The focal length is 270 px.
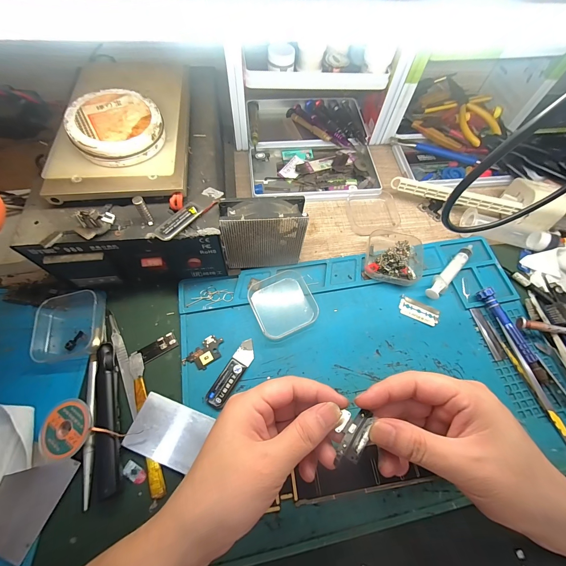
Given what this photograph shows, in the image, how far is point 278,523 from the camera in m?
0.212

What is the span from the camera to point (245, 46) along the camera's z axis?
0.303m

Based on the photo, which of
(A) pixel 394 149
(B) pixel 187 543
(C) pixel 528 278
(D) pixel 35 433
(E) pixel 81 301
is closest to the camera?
(B) pixel 187 543

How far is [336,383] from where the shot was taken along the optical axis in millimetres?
263

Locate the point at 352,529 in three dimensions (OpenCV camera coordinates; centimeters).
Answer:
(5.5, 19.7, 21.6)

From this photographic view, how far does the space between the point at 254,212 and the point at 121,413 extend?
0.213 metres

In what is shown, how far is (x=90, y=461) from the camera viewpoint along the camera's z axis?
0.222 m

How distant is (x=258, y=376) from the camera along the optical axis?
262 mm

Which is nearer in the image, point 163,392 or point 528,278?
point 163,392

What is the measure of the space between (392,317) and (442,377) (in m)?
0.106

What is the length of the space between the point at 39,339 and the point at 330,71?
439 mm

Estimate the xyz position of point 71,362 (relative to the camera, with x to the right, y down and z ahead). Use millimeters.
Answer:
(-198, 75, 254)

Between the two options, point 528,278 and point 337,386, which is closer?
point 337,386

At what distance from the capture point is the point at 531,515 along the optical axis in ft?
0.503

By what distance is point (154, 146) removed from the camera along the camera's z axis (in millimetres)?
234

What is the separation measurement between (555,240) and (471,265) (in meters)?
0.103

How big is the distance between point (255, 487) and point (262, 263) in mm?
200

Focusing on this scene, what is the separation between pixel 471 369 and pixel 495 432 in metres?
0.117

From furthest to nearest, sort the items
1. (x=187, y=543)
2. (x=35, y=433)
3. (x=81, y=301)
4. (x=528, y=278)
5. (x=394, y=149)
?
(x=394, y=149) → (x=528, y=278) → (x=81, y=301) → (x=35, y=433) → (x=187, y=543)

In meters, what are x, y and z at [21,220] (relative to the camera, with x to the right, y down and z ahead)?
(-0.216, -0.052, 0.223)

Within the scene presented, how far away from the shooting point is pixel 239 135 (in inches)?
14.70

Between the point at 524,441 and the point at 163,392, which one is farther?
the point at 163,392

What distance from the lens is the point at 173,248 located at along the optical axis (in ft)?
0.795
